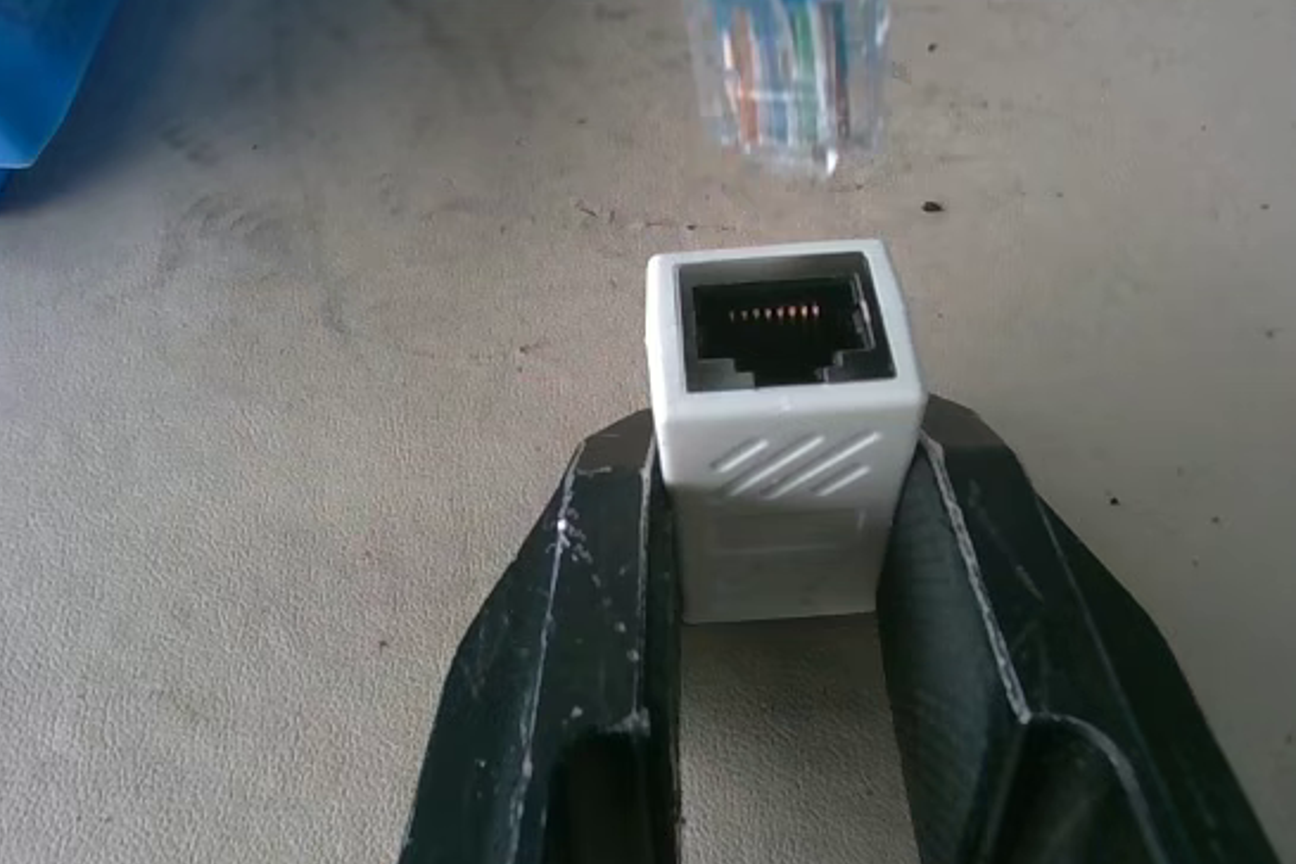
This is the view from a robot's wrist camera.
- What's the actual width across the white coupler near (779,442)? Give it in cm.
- Somewhere near 2 cm.
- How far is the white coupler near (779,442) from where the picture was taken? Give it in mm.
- It's roughly 71 mm from the lens.
